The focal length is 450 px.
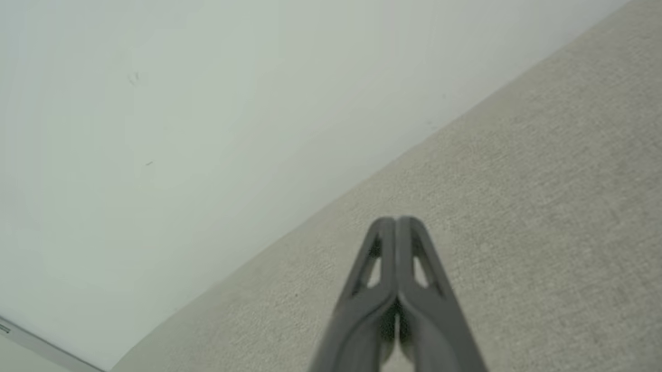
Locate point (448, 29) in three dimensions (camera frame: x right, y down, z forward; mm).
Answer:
(142, -190, 532)

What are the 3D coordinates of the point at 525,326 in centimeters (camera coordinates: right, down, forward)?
(8.9, 6.5, 19.2)

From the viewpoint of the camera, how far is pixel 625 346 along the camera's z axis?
15.3 cm

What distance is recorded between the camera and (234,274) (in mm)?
587

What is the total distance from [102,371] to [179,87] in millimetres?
797

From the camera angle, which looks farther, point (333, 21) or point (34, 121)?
point (34, 121)

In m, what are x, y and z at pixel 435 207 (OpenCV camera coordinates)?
(0.076, 0.015, 0.316)

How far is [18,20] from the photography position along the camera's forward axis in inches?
24.59

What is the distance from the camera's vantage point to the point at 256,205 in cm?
72.5

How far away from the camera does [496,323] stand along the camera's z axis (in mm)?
205

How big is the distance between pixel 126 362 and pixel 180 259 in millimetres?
207

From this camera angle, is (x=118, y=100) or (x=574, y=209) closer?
(x=574, y=209)

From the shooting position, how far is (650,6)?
1.011 feet

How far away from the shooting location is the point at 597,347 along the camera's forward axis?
0.161 meters

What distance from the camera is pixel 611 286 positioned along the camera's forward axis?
17.4 centimetres

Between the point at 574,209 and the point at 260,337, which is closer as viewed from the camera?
the point at 574,209

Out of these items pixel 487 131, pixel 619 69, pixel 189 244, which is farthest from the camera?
pixel 189 244

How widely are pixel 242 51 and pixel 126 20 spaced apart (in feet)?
0.485

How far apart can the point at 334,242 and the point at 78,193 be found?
55.3cm

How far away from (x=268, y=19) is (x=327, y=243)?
1.007 ft

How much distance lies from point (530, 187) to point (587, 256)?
71mm

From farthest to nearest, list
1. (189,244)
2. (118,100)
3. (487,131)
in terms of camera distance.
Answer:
1. (189,244)
2. (118,100)
3. (487,131)

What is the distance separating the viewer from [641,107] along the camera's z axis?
0.765 ft
